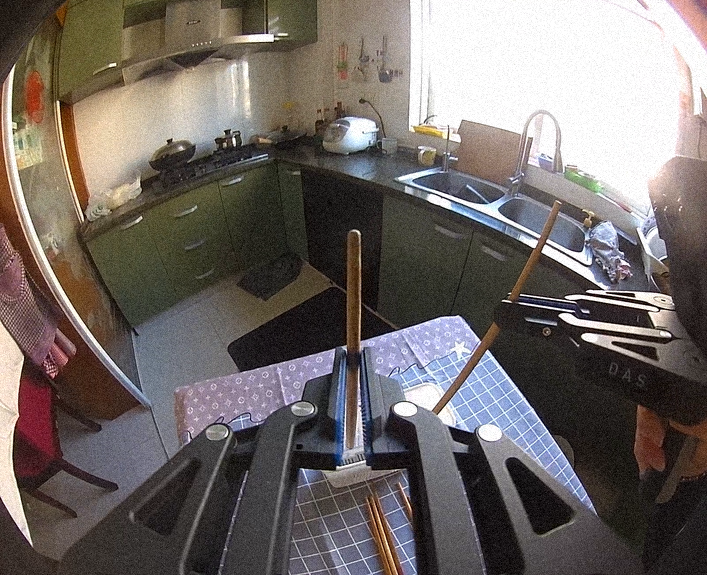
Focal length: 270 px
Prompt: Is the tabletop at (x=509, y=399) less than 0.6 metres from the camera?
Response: Yep.

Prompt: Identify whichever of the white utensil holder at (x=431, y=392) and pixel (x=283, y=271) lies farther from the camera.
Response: Pixel (x=283, y=271).

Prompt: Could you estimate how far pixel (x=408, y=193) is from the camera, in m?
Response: Roughly 0.92 metres.

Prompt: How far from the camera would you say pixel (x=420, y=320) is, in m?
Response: Roughly 1.21 metres.

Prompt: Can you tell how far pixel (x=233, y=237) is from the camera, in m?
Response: Roughly 1.60 metres.

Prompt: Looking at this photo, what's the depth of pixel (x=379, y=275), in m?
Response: Roughly 1.29 metres.

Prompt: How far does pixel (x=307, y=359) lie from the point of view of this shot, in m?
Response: Roughly 0.49 metres.

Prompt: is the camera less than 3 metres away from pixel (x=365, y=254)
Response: Yep.

